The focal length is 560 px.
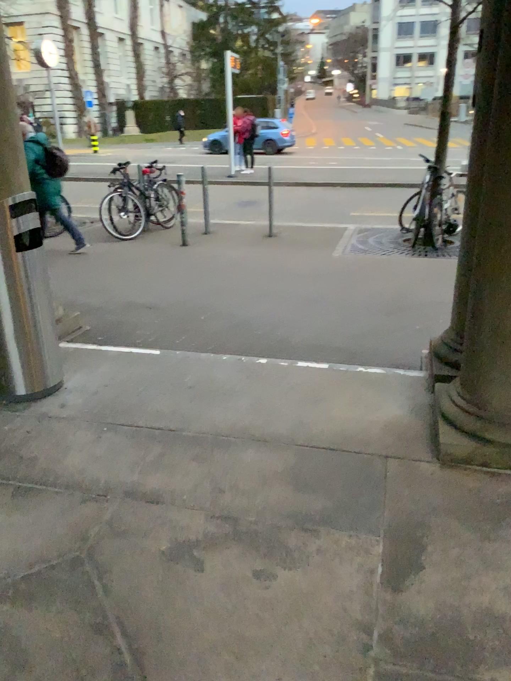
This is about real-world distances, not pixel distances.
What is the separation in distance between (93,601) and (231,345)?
8.23 ft

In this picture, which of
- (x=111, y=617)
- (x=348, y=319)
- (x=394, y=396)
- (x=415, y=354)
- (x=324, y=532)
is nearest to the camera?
(x=111, y=617)

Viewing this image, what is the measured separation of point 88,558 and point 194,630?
477 millimetres

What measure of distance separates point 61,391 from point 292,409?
128 centimetres

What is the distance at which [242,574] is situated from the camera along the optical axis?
181 cm

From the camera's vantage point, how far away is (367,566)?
1.83 metres

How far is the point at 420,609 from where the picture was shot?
1.67 meters

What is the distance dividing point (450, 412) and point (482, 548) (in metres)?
0.65

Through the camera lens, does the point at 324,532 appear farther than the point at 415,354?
No

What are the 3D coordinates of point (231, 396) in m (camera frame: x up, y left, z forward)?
(-0.34, 0.12, 3.02)

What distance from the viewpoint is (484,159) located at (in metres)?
2.54

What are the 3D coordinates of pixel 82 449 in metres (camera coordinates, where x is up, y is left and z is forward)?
(-0.52, 0.77, 2.53)

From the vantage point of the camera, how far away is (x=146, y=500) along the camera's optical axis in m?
2.18

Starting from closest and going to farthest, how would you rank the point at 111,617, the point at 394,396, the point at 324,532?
the point at 111,617 → the point at 324,532 → the point at 394,396

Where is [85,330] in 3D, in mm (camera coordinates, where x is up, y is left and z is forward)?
(24, 1299, 4336)

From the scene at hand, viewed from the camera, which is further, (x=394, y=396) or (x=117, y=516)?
(x=394, y=396)

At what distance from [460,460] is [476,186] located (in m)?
1.25

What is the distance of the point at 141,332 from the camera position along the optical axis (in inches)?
171

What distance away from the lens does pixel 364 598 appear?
1.71 meters

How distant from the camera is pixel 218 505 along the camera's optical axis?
84.5 inches

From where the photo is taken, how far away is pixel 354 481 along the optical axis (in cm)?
227

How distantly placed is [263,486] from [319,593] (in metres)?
0.57
